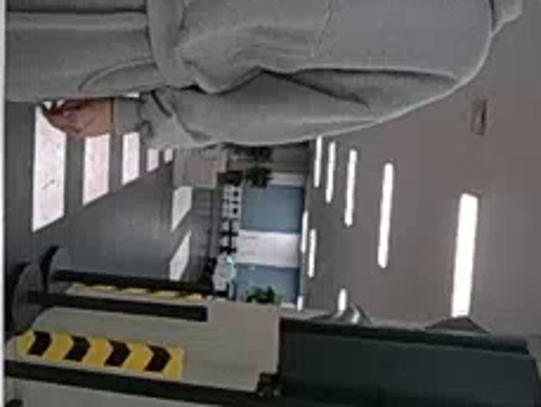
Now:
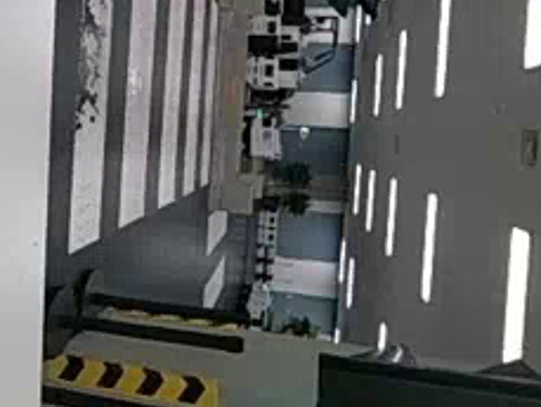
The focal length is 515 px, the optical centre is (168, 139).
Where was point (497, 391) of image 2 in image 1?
[444, 344]
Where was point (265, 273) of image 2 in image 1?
[230, 246]
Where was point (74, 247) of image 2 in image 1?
[38, 225]
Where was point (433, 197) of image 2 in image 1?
[389, 167]
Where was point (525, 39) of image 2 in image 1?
hidden
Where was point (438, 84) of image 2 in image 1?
hidden
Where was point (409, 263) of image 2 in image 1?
[367, 232]
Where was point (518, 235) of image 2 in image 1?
[467, 200]
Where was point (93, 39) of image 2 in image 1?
hidden
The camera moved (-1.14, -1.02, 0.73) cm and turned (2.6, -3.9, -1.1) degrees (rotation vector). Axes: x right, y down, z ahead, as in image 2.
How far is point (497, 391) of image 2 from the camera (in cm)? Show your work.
Match in image 1: (444, 344)
Lens distortion: small
Without the rotation = (444, 344) rotated by (-2.6, 3.9, 1.1) degrees = (493, 387)
Parallax in x = 493 - 497 = -4 px, too small to triangulate
Estimated depth: about 139.8 cm
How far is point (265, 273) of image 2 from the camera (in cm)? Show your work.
Match in image 1: (230, 246)
Lens distortion: small
Without the rotation = (230, 246) rotated by (-2.6, 3.9, 1.1) degrees = (264, 273)
Parallax in x = 264 - 265 = -1 px, too small to triangulate
Estimated depth: about 1344.3 cm
